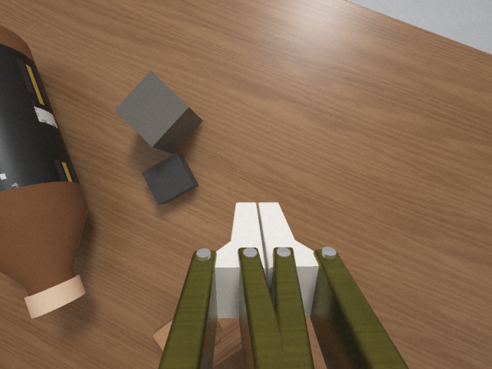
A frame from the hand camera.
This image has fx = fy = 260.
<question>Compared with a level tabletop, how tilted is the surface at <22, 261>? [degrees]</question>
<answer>35</answer>
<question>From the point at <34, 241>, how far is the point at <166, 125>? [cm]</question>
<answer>10</answer>
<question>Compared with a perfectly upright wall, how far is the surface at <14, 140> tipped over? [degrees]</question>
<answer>35</answer>
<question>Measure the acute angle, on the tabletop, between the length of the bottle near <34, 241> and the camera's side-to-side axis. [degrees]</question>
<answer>68</answer>
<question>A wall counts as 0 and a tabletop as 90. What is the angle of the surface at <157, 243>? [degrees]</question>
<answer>90</answer>
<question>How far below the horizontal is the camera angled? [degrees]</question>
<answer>85</answer>
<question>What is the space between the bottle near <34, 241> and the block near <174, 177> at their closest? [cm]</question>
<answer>4</answer>
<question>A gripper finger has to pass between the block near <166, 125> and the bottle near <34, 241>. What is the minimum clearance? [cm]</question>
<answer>5</answer>
